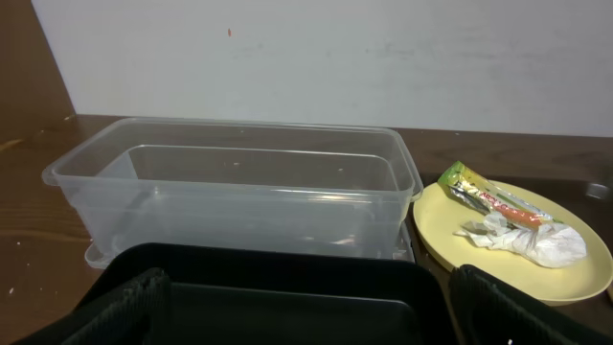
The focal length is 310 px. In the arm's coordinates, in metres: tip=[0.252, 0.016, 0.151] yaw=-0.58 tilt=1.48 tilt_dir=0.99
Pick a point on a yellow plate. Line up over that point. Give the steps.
Yellow plate: pixel (565, 286)
Where the gripper would land: below the image
Gap right in the image ≈ 0.243 m
Gap up in the image ≈ 0.127 m
Image right, in the arm's axes = (cos(yaw), sin(yaw)) = (cos(-0.58), sin(-0.58)) = (0.836, -0.548)
Image up, in the arm's axes = (-sin(yaw), cos(yaw)) = (0.548, 0.836)
Move = gap right × image right + gap up × image up = 0.243 × (0.836, -0.548) + 0.127 × (0.548, 0.836) = (0.273, -0.027) m
New position = tip + move = (0.252, 0.016) + (0.273, -0.027) = (0.525, -0.011) m
Distance to move = √(0.273² + (-0.027)²) = 0.274 m
Lined up already (within 0.02 m)? 0.274 ≥ 0.02, so no
